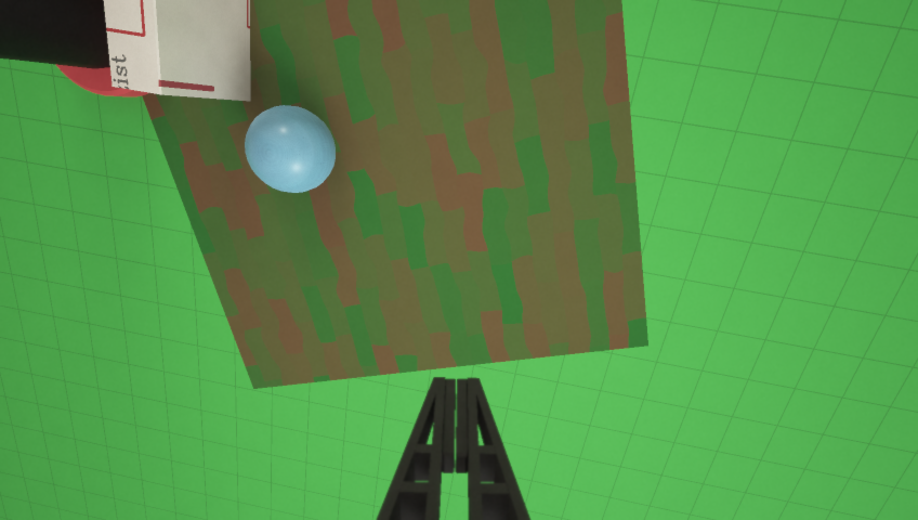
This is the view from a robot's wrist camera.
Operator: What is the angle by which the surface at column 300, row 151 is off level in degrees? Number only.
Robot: 38
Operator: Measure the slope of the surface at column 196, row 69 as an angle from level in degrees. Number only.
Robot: 90
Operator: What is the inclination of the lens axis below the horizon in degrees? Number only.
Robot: 71
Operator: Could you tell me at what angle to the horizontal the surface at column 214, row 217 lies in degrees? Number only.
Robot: 0
